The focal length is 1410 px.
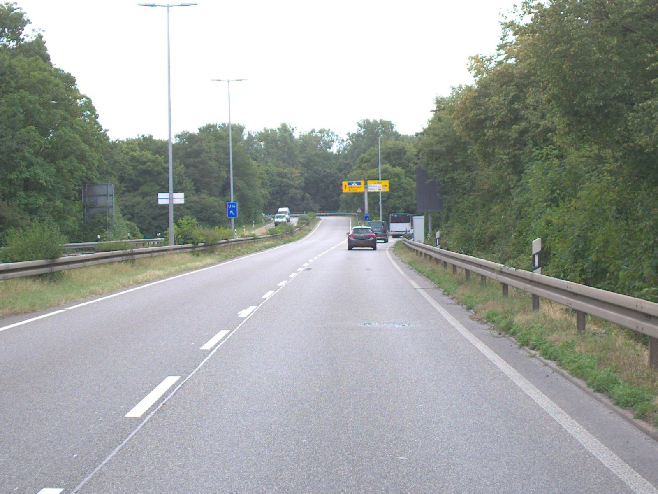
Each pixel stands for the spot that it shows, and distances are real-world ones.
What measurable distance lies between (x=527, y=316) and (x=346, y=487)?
12890 millimetres

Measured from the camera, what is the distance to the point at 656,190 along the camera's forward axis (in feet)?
108

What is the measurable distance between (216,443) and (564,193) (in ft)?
120

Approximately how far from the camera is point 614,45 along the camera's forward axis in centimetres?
2670

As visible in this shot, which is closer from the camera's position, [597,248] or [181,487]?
[181,487]

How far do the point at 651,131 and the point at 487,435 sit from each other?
1754cm

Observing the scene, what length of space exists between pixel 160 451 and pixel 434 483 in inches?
83.4

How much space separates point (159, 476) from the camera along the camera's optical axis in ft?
28.4

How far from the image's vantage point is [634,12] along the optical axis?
27.2m

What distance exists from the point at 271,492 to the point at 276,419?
10.1ft

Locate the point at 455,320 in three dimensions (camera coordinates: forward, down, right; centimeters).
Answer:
(2274, 117, 205)

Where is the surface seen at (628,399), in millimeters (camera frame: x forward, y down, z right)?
(11539, 1235, 2453)

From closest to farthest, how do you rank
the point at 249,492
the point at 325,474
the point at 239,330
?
the point at 249,492 < the point at 325,474 < the point at 239,330

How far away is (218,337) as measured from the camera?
19.2m

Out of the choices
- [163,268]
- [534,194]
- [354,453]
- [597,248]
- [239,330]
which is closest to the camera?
[354,453]

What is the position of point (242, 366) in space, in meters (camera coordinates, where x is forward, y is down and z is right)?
(15.34, 1.29, -0.95)

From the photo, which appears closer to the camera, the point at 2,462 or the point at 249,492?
the point at 249,492

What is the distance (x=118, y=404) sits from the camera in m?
12.0

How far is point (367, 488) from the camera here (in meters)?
8.25

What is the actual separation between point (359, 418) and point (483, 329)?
31.9ft

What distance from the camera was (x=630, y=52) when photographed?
3053cm

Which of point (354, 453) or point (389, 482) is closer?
point (389, 482)

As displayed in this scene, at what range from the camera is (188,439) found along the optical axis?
10.2m
